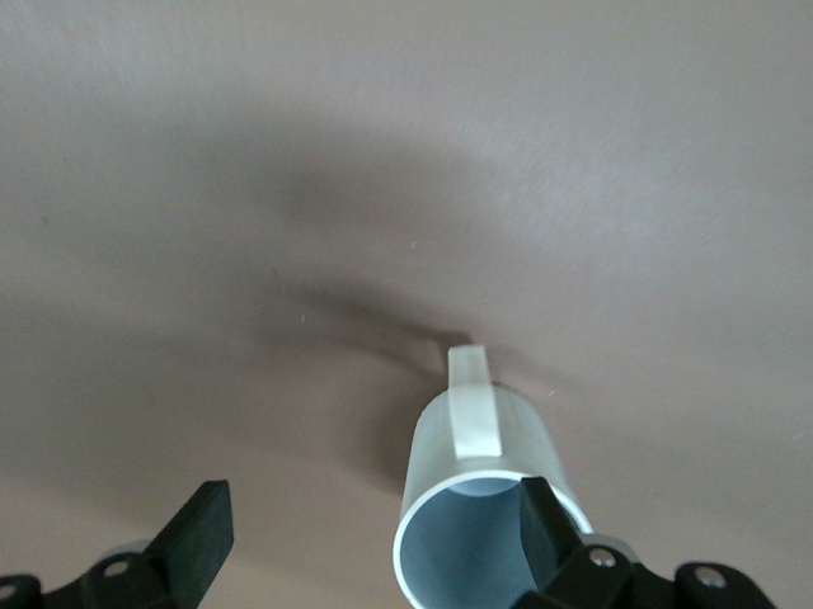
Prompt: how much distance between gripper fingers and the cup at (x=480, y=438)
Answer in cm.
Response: 5.3 centimetres.

